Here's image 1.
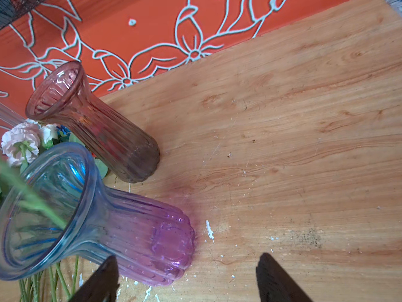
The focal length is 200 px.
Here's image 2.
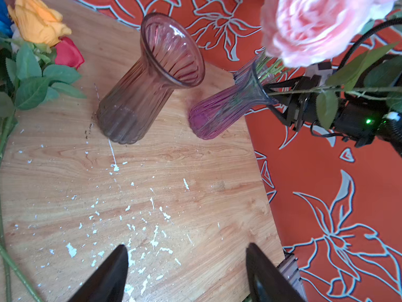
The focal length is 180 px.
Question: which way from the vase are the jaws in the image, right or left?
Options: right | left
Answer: right

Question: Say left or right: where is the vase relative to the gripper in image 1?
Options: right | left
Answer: left

